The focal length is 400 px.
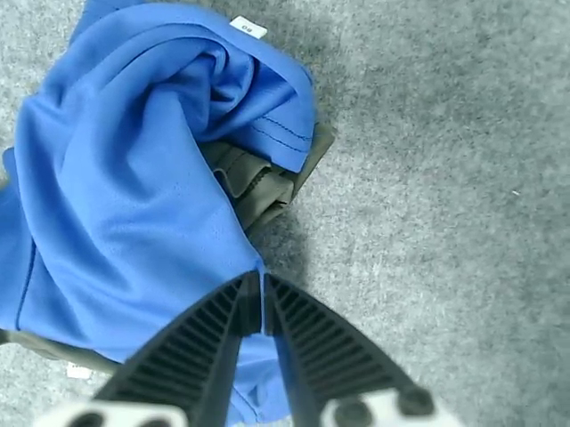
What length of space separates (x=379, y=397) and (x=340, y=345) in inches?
0.74

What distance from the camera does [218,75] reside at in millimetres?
177

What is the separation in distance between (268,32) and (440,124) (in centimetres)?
10.3

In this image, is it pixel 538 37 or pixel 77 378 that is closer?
pixel 538 37

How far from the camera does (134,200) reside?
0.484 feet

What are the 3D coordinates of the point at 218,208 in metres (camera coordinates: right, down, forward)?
(-0.027, -0.002, 0.167)

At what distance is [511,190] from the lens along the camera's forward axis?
8.61 inches

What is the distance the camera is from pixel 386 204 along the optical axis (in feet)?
0.738

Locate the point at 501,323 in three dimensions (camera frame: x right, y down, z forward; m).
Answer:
(0.126, 0.063, 0.234)

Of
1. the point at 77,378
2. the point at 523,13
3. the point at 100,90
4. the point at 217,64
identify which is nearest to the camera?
the point at 100,90

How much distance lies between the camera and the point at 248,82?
17.8cm

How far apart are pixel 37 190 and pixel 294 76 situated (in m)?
0.116

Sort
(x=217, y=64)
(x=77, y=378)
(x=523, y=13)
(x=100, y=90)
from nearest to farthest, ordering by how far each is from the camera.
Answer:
(x=100, y=90)
(x=217, y=64)
(x=523, y=13)
(x=77, y=378)

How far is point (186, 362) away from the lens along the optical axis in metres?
0.090

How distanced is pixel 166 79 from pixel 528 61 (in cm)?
17.9

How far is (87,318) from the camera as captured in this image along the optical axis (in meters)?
0.178

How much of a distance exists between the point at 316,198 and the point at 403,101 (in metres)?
0.069

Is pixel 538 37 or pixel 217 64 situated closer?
pixel 217 64

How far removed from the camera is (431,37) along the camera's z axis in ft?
0.677

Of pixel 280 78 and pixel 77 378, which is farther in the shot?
pixel 77 378

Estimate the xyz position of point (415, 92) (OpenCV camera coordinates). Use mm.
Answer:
(69, -64, 212)

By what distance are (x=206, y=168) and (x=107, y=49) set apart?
0.200 ft

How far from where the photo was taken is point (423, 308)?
0.236 metres
